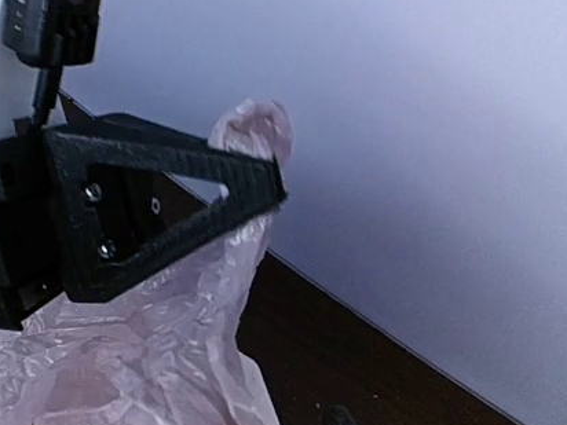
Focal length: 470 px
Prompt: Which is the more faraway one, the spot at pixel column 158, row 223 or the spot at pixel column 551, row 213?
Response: spot at pixel column 551, row 213

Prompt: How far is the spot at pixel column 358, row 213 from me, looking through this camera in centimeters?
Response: 60.9

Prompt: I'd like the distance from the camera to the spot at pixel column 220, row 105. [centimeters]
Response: 64.6

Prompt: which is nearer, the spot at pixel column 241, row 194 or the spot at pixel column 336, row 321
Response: spot at pixel column 241, row 194

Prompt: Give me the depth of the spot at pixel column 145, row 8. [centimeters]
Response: 63.0

